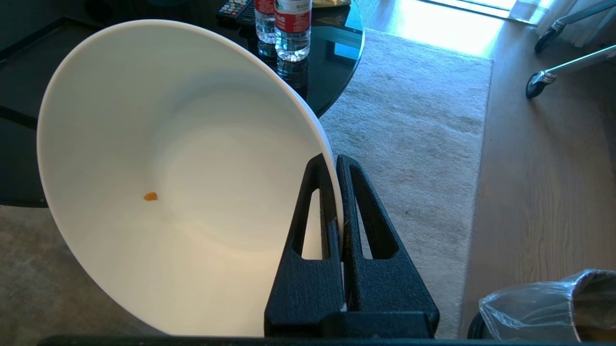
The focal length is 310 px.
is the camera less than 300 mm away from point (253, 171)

Yes

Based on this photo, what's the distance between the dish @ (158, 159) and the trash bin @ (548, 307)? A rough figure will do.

602 mm

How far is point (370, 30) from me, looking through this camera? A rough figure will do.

1480 mm

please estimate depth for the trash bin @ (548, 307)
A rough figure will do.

485 mm

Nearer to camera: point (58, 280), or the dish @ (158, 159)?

The dish @ (158, 159)

